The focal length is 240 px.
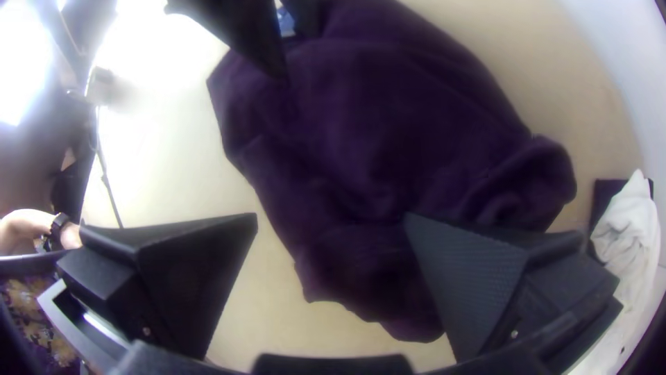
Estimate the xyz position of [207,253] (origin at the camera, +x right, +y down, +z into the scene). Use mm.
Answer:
(-41, 30, 65)

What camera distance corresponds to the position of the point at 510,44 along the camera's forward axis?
179 millimetres

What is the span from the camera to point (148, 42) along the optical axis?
0.301 m

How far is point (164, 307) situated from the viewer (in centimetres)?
4.3

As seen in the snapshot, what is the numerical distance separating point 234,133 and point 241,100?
26 mm

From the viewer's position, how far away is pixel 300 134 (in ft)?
0.516

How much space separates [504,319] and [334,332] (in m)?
0.223

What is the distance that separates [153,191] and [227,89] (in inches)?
8.74

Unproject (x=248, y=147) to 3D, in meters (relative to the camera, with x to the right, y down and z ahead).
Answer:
(-0.059, -0.008, 0.157)

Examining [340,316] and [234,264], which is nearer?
[234,264]

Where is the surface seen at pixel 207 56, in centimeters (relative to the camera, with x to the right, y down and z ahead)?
(-16.4, -13.3, 25.7)

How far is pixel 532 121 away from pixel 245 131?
26.0 centimetres

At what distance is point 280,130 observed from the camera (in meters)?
0.159

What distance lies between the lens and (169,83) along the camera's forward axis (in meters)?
0.272

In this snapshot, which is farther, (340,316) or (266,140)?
(340,316)

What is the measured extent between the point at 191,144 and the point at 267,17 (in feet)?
0.688

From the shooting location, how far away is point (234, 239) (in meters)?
0.083

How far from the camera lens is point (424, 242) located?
88 mm

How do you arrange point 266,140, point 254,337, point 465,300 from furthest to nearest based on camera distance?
point 254,337, point 266,140, point 465,300

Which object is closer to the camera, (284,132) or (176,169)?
(284,132)

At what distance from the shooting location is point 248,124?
16.1 cm

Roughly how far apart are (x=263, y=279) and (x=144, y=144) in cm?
26.7

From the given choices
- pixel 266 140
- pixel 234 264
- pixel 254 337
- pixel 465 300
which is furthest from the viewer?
pixel 254 337
